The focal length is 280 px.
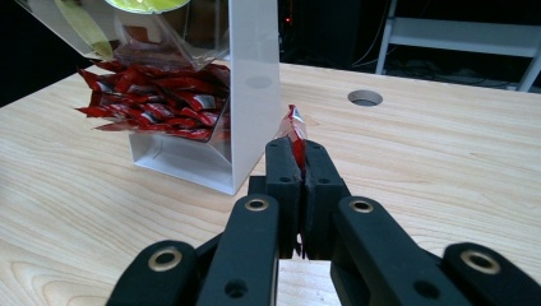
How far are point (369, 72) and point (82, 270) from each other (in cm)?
188.5

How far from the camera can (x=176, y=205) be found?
27.4cm

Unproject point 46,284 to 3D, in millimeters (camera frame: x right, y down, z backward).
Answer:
(-178, 106, -220)

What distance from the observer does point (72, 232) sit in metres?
0.257

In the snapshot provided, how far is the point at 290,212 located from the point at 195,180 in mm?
233

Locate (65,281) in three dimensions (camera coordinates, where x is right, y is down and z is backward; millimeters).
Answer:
(-164, 103, -221)

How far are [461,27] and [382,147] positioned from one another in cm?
156.2

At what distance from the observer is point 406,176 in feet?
0.932

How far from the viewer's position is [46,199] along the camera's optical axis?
0.294m

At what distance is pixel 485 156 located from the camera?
30.0 cm

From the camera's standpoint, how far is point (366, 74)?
1.533 feet

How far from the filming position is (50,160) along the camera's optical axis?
1.131 feet

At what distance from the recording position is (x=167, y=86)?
21.7 cm

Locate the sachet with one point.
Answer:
[294,128]

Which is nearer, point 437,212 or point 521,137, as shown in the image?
point 437,212

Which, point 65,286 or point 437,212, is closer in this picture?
point 65,286

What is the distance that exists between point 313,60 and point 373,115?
168.9cm

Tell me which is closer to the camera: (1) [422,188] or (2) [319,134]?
(1) [422,188]
